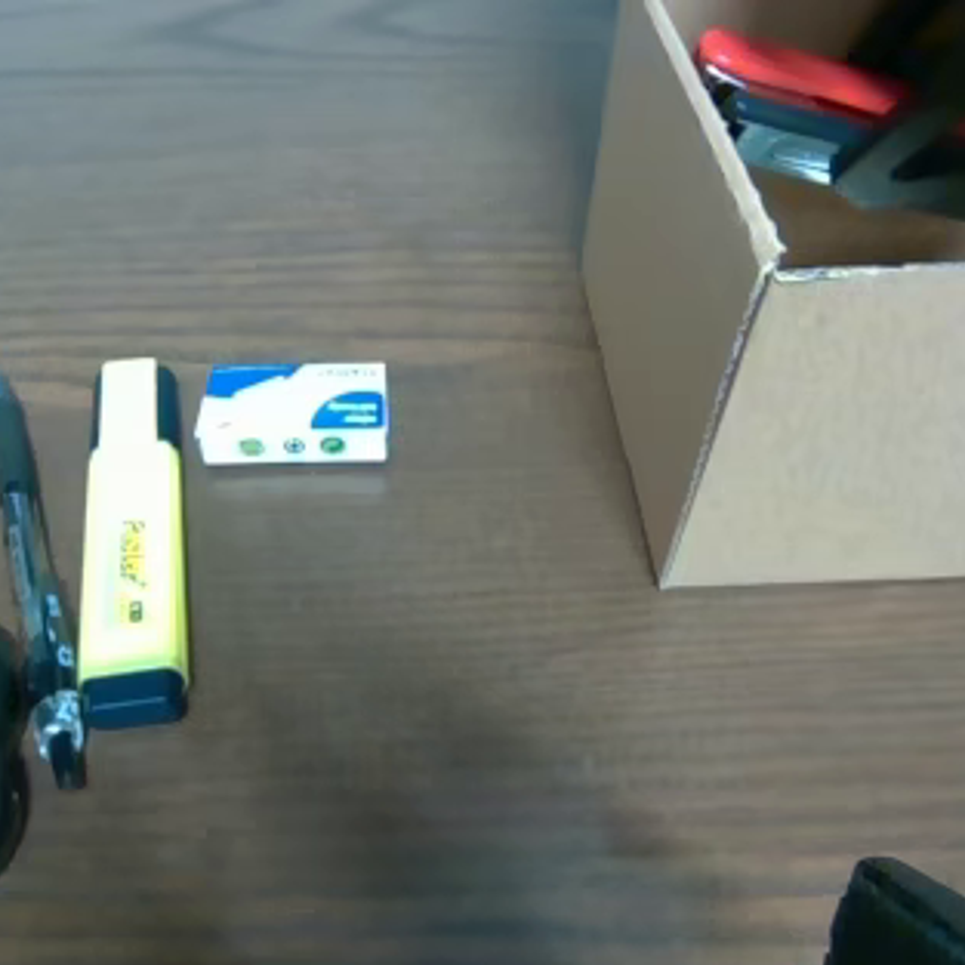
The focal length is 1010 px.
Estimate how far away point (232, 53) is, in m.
0.443
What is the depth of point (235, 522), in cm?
27.5
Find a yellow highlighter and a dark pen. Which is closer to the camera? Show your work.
Yellow highlighter: pixel (131, 556), depth ≈ 24.9 cm
Dark pen: pixel (7, 445), depth ≈ 28.3 cm
Depths: 24.9 < 28.3
Answer: yellow highlighter
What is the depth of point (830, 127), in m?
0.261
